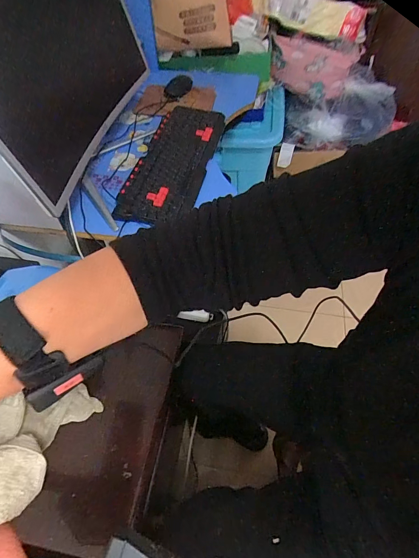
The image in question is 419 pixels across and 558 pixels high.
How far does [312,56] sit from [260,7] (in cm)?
27.4

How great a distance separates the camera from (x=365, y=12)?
1348 mm

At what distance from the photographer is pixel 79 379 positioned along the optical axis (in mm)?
301

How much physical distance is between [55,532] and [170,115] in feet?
2.97

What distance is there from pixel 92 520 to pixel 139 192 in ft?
1.94

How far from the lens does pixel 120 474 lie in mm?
588

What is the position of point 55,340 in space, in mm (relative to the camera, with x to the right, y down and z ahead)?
(-111, 44, 241)

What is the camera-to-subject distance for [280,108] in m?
1.27

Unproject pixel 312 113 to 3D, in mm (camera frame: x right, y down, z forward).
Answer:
(439, -710, 1427)

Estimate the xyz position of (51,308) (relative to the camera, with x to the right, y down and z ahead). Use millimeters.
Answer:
(-113, 21, 238)

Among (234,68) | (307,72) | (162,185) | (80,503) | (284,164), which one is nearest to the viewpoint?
(80,503)

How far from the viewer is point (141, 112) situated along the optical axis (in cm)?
91.1

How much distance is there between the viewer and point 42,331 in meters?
0.24

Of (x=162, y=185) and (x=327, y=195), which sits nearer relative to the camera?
(x=327, y=195)

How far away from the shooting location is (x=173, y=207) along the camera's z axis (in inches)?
26.13

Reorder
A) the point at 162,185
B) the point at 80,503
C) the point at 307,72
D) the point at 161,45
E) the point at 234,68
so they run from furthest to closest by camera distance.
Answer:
the point at 307,72 > the point at 234,68 > the point at 161,45 > the point at 162,185 > the point at 80,503

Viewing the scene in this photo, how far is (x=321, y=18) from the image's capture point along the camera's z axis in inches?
51.53

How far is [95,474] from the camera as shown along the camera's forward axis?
0.58 meters

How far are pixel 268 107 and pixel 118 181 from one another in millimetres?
789

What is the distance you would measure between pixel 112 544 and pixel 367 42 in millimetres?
1879

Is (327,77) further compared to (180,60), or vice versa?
(327,77)

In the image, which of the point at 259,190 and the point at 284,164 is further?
the point at 284,164

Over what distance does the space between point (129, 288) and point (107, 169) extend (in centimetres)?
60.4
